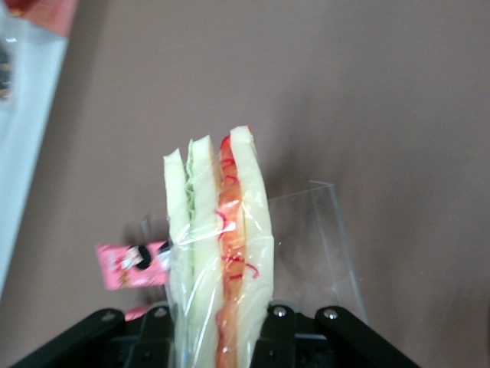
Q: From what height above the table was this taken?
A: Roughly 0.393 m.
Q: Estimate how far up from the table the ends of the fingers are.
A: Roughly 0.243 m.
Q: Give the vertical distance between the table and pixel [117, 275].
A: Roughly 0.067 m.
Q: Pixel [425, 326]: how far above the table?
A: Roughly 0.000 m.
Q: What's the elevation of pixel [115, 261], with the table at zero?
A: Roughly 0.067 m.
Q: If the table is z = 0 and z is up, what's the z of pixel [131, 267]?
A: Roughly 0.066 m.
